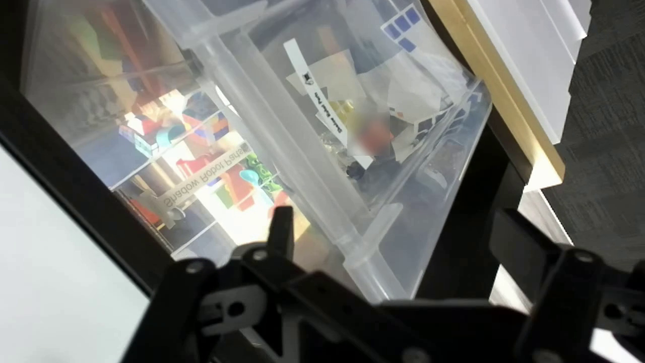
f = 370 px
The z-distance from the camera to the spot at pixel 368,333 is eight centimetres.
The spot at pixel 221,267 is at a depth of twelve centimetres.
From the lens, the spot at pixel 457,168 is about thirty-one centimetres away.
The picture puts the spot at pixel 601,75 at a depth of one hundred ten centimetres.
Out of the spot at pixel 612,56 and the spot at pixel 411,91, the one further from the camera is the spot at pixel 612,56.
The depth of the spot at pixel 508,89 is forty-two centimetres.
